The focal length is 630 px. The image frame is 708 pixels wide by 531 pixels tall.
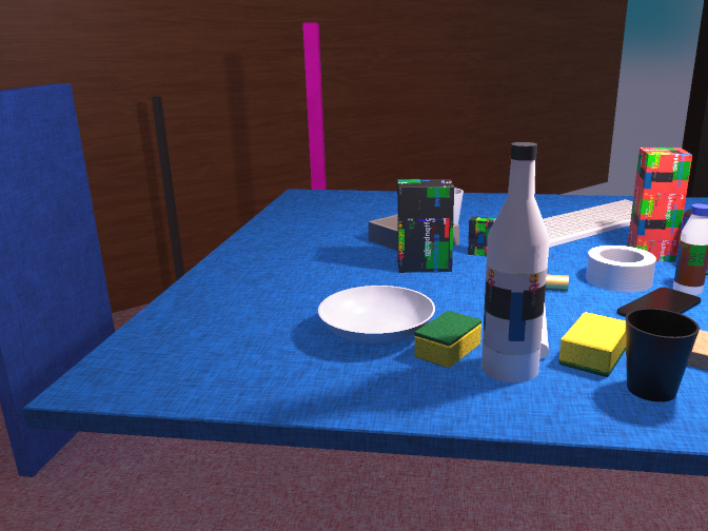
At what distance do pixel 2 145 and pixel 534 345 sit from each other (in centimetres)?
177.2

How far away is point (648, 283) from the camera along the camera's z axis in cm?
107.1

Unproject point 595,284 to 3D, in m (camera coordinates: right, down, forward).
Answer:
(0.431, 0.035, 1.095)

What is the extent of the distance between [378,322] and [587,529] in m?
1.230

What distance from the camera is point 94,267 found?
241.2cm

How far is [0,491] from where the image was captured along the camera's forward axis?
6.779 ft

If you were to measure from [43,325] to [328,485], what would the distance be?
1077mm

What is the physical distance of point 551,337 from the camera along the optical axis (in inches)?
36.08

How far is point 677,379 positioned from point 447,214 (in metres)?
0.520

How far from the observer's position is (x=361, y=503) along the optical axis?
1.933m

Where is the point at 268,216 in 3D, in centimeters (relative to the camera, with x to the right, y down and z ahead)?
(-21.3, -12.2, 158.6)

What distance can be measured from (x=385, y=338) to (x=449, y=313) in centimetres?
11.1

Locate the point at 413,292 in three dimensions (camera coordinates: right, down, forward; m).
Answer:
(0.095, 0.043, 0.995)

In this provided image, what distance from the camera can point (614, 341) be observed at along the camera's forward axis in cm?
81.2

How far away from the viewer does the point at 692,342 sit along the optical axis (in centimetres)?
71.5

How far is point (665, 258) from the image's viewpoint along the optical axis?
1.200 m

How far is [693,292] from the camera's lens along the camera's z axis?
41.09 inches
